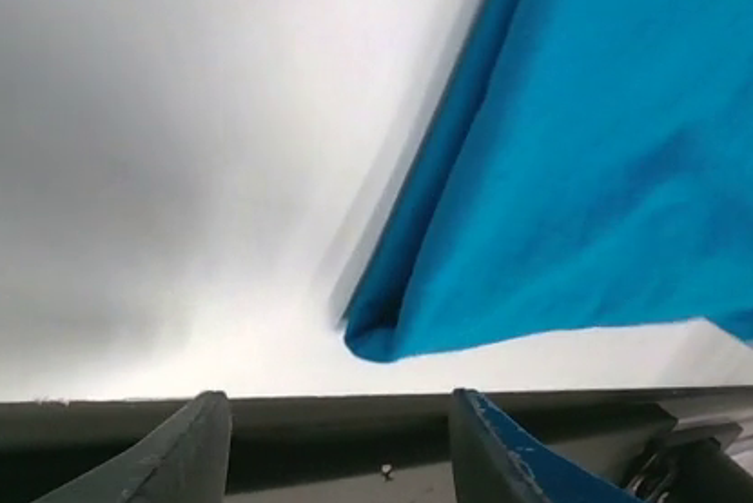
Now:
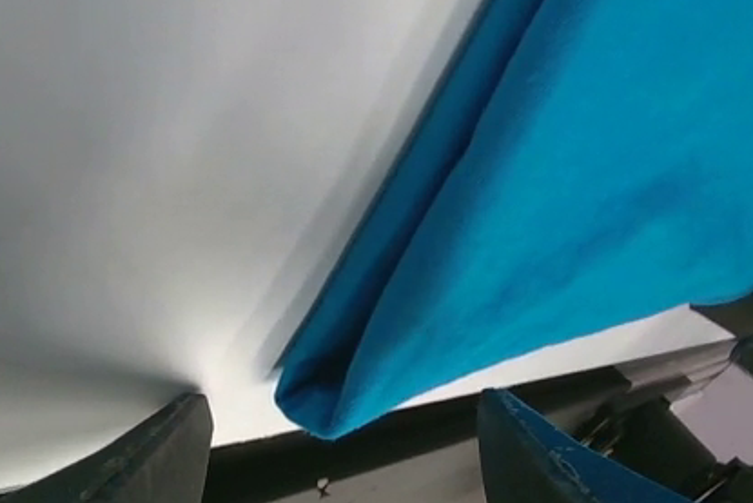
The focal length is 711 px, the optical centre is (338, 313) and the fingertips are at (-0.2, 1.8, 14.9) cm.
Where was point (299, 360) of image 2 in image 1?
[362, 302]
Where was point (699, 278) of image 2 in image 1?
[728, 275]
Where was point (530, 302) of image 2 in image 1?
[555, 259]
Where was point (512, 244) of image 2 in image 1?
[530, 198]
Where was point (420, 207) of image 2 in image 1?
[451, 156]
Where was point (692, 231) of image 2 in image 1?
[698, 210]
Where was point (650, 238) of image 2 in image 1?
[656, 209]
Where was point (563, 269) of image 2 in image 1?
[579, 229]
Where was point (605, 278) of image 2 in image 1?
[620, 254]
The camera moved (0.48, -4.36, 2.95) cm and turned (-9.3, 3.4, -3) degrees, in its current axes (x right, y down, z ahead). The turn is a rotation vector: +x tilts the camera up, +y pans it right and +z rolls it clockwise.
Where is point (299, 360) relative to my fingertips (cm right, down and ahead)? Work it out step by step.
In image 1: (362, 302)
Lens distortion: small
Without the rotation = (362, 302) rotated by (9.3, -3.4, 3) degrees = (323, 185)
Disparity in y = 185 − 360 = -175 px
Pixels from centre = 185 − 313 = -128 px
Depth = (focal length × move down − pixels from centre × move ahead) / disparity = (711 × (-4.36) − (-128) × 2.95) / (-175) = (-3099.96 − (-377.6)) / (-175) = -2722.36 / (-175) = 15.6 cm
Right of the camera = (x − centre x) × depth / focal length = (299 − 338) × 15.6 / 711 = -0.9 cm
Down from the camera = (y − centre y) × depth / focal length = (360 − 313) × 15.6 / 711 = 1.0 cm
Offset = (right, down, depth) − fingertips = (-0.9, 1.0, 15.6) − (-0.2, 1.8, 14.9) = (-0.7, -0.8, 0.7) cm
Between the fingers? maybe
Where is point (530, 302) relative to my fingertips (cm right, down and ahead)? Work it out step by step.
In image 1: (555, 259)
Lens distortion: small
Without the rotation = (555, 259) rotated by (9.3, -3.4, 3) degrees = (520, 153)
Disparity in y = 153 − 302 = -149 px
Pixels from centre = 153 − 313 = -160 px
Depth = (focal length × move down − pixels from centre × move ahead) / disparity = (711 × (-4.36) − (-160) × 2.95) / (-149) = (-3099.96 − (-472)) / (-149) = -2627.96 / (-149) = 17.6 cm
Right of the camera = (x − centre x) × depth / focal length = (530 − 338) × 17.6 / 711 = 4.8 cm
Down from the camera = (y − centre y) × depth / focal length = (302 − 313) × 17.6 / 711 = -0.3 cm
Offset = (right, down, depth) − fingertips = (4.8, -0.3, 17.6) − (-0.2, 1.8, 14.9) = (5.0, -2.1, 2.7) cm
Between the fingers? no
